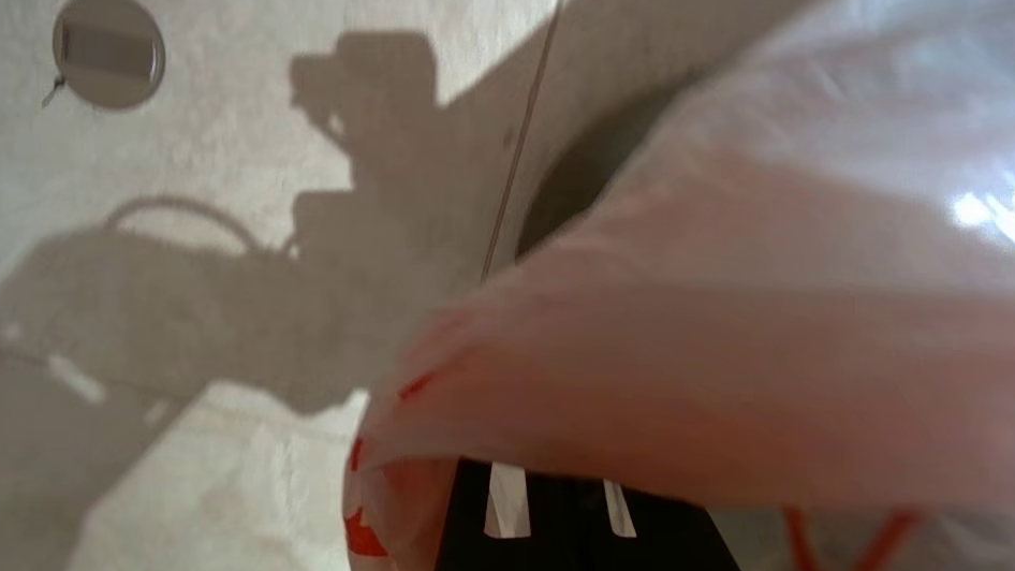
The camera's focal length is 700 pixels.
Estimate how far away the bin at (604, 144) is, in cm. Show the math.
Actual size ≈ 11.3 cm
Edges: (517, 246), (657, 84)
Apparent size = sqrt((657 - 517)^2 + (246 - 84)^2) = 214 px
Distance = focal length * actual size / apparent size = 700 * 11.3 / 214 = 37.0 cm
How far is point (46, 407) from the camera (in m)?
0.428
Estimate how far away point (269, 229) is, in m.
0.393
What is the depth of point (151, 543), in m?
0.450
